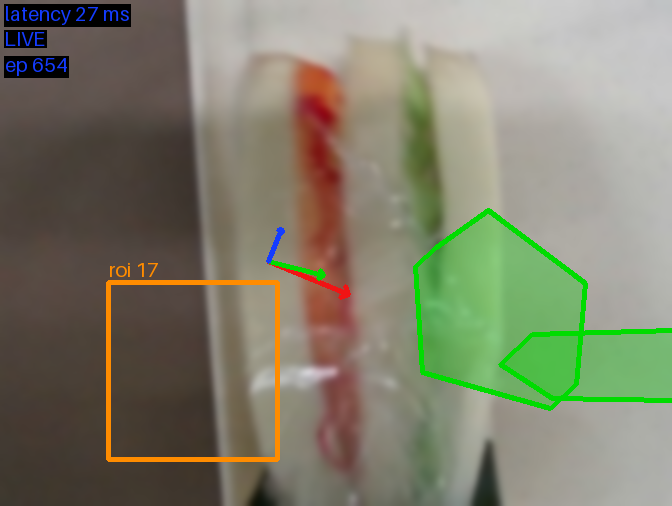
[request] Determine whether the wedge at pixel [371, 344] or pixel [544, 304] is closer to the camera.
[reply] The wedge at pixel [371, 344]
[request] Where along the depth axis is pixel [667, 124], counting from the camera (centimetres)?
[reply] 17.3cm
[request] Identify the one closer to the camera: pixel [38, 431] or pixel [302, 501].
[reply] Pixel [302, 501]
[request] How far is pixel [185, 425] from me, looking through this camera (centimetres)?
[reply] 22.7cm
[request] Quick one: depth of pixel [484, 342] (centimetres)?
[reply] 13.0cm
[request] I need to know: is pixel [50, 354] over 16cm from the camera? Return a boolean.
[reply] True
